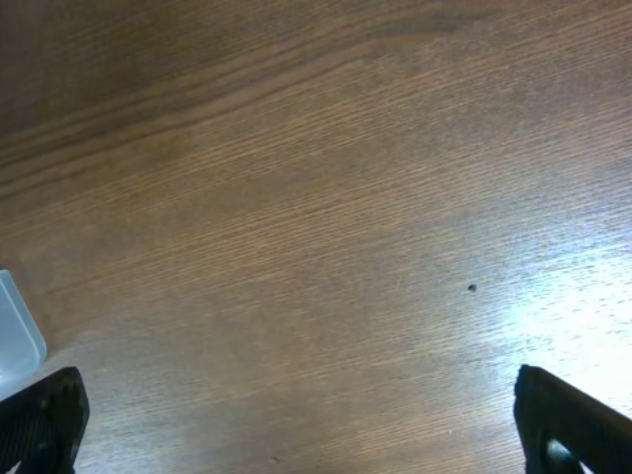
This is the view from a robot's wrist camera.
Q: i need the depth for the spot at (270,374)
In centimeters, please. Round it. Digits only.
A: 28
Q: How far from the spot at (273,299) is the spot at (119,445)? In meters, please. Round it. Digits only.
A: 0.16
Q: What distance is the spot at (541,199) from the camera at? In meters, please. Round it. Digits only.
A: 0.26
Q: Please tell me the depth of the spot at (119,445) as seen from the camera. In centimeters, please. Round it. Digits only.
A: 30
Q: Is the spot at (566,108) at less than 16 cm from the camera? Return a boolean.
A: false
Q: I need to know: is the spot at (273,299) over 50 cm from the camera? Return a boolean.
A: false
